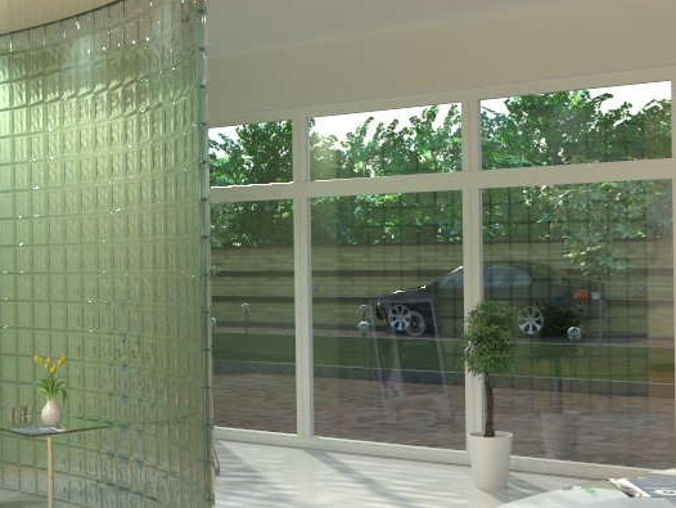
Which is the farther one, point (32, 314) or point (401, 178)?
point (401, 178)

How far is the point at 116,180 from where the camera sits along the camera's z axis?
7310 millimetres

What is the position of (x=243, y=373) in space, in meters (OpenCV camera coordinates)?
(-0.87, 1.10, 10.41)

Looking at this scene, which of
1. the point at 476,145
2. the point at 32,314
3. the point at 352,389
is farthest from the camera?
the point at 352,389

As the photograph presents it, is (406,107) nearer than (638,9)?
No

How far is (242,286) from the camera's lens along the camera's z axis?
10.4 m

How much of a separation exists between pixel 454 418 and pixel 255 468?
5.42 feet

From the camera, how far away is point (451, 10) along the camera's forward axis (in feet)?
28.3

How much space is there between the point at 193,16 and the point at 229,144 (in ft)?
14.5

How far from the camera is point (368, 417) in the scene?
31.8 feet

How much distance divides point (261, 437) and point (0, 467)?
2689 mm

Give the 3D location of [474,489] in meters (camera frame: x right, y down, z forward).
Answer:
(0.97, 1.69, 8.25)

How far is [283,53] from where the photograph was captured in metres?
9.98

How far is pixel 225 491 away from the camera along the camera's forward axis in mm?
8165

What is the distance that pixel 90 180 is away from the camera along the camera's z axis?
7.55 metres

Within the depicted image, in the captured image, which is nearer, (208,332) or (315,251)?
(208,332)

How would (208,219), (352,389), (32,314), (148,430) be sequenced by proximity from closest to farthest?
(208,219), (148,430), (32,314), (352,389)

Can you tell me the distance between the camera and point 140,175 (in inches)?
277

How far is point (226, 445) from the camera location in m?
10.2

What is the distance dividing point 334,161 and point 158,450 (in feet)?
12.3

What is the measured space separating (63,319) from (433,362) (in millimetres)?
3131

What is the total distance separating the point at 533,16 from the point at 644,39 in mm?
870

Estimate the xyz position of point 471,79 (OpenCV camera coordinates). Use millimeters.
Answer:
(1031, -1364, 9019)
